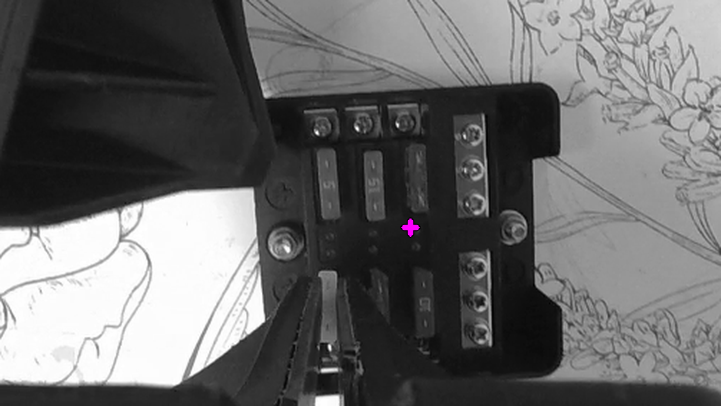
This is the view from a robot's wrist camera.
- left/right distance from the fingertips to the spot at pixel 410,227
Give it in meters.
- Taken left-right from the claw, the spot at pixel 410,227 is located 0.027 m right.
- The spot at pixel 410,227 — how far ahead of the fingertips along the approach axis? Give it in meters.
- The forward offset of the spot at pixel 410,227 from the gripper's fingertips along the gripper's pointing direction is 0.022 m.
